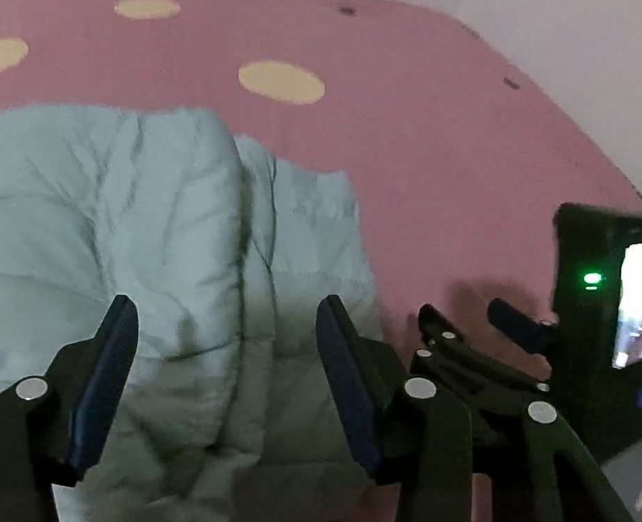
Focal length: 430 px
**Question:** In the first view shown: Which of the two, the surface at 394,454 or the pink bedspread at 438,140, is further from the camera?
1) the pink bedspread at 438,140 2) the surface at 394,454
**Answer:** 1

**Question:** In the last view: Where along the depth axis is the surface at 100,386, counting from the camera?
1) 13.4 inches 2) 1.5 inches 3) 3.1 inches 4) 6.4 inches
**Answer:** 3

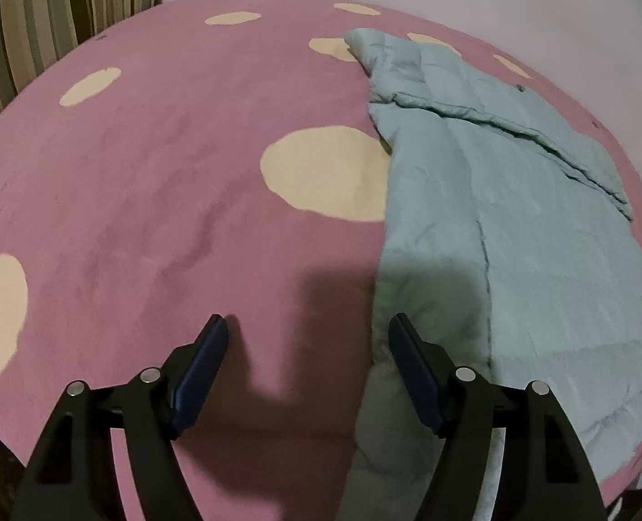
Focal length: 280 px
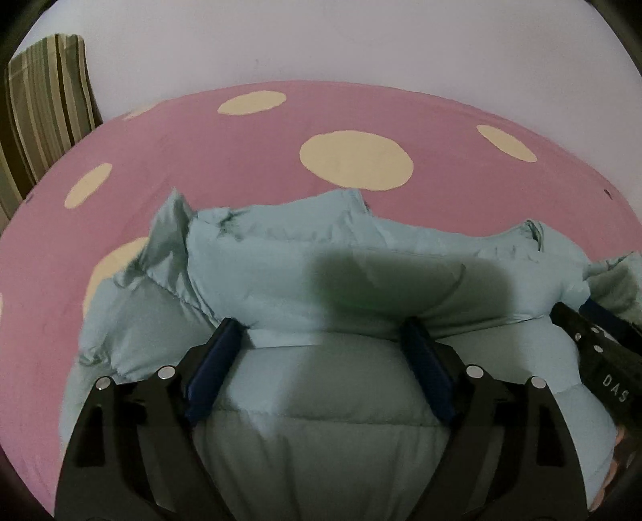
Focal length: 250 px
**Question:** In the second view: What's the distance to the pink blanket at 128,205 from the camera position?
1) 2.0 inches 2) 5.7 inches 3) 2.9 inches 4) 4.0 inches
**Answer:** 2

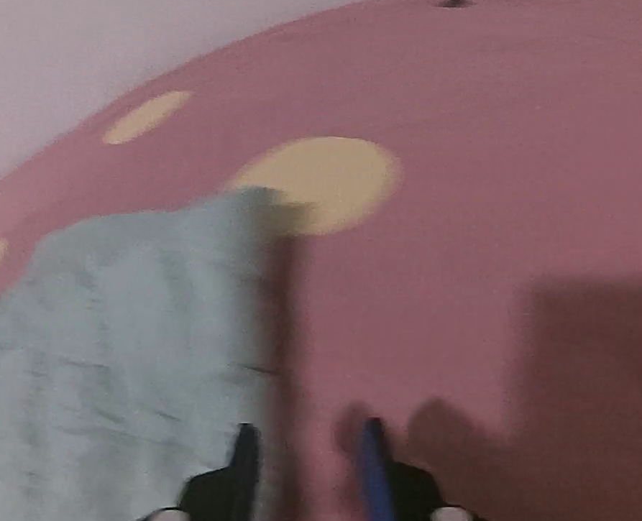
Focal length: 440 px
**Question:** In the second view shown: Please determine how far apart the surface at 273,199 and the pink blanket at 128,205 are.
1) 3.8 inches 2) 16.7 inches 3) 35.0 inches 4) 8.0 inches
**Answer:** 1

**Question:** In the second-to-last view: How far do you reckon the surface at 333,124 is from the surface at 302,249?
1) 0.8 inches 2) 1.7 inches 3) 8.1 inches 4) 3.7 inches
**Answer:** 3

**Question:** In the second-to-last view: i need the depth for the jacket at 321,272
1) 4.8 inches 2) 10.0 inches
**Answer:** 1

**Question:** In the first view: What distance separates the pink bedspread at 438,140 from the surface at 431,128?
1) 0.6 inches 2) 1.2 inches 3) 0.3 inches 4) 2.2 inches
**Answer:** 2

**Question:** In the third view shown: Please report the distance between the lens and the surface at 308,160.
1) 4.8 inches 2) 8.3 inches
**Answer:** 2

